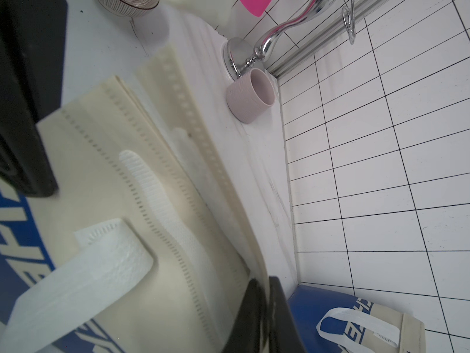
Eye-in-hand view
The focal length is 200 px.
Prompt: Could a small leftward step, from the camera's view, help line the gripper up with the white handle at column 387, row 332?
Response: No.

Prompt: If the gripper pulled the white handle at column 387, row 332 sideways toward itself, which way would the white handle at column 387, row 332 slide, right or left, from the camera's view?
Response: Left.

